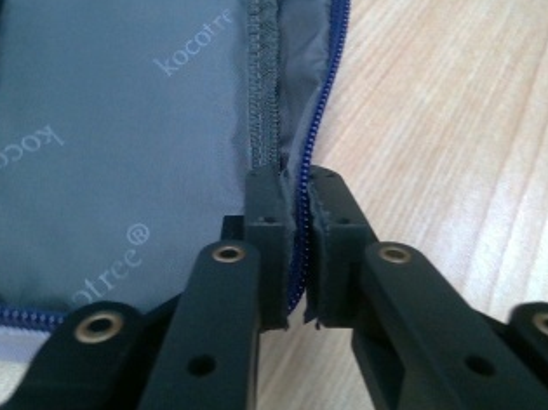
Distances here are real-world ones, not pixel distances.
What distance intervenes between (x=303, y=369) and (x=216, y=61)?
0.11 meters

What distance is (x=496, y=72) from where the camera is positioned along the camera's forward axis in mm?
157

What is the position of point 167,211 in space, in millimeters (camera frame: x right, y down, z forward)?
(-33, 2, 117)

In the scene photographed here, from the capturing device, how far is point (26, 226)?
10.6 cm

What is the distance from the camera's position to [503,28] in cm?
16.4

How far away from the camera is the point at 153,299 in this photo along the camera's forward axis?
106 mm

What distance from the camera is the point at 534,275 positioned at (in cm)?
13.3

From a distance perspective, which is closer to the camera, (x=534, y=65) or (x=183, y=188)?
(x=183, y=188)

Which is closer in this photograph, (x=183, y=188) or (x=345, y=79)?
(x=183, y=188)

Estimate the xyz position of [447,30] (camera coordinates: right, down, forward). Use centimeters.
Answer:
(7.3, -7.4, 15.9)

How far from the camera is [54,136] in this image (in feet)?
0.39

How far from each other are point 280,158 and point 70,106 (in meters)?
0.07

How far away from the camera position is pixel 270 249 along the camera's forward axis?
80 mm

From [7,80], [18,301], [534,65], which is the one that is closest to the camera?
[18,301]

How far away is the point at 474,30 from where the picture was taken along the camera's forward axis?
0.16m

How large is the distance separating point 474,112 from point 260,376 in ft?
0.41

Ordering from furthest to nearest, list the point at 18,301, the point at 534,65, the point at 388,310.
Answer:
the point at 534,65 > the point at 18,301 > the point at 388,310

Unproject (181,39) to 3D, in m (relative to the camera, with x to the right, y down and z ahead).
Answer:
(-0.034, -0.061, 0.137)

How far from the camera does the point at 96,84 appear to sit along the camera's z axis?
0.13 metres

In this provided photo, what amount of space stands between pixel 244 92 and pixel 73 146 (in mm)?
59

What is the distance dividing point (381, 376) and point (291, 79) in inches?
3.81
